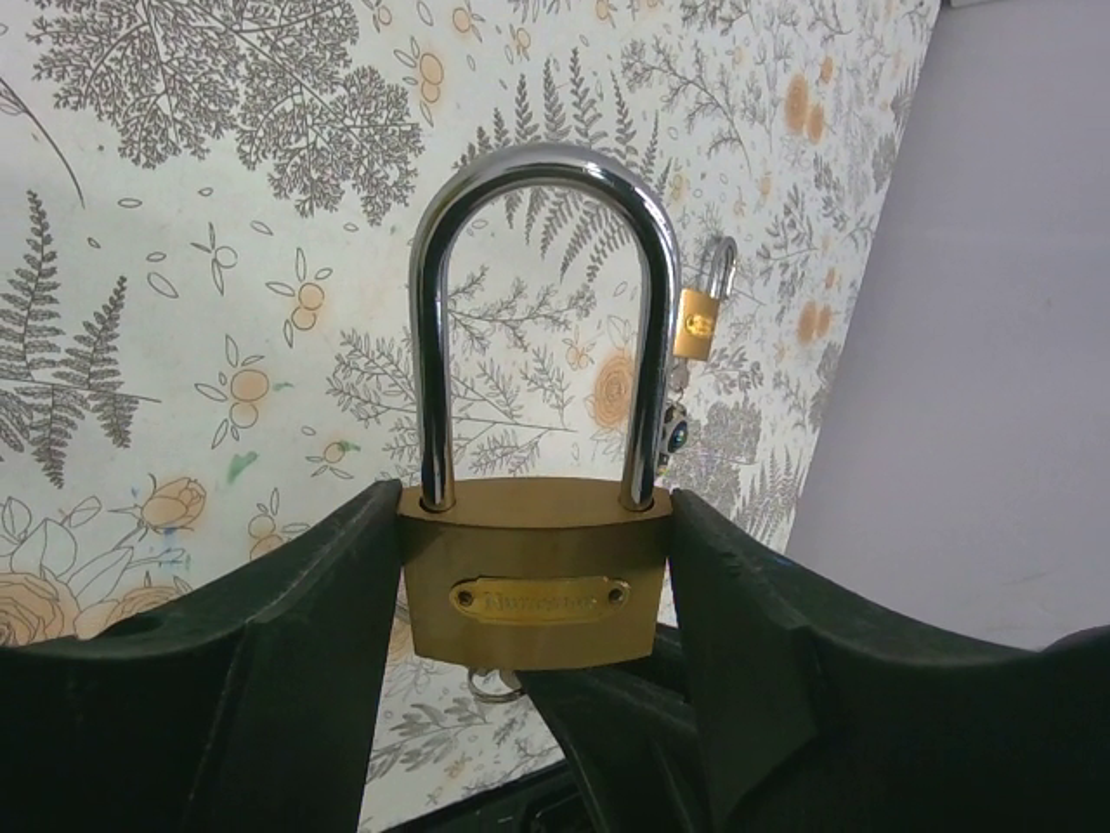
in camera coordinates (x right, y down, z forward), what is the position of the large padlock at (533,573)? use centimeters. (-0.2, 3.0, 13.6)
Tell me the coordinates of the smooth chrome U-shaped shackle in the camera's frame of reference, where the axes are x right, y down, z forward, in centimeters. (-0.3, -4.0, 10.5)
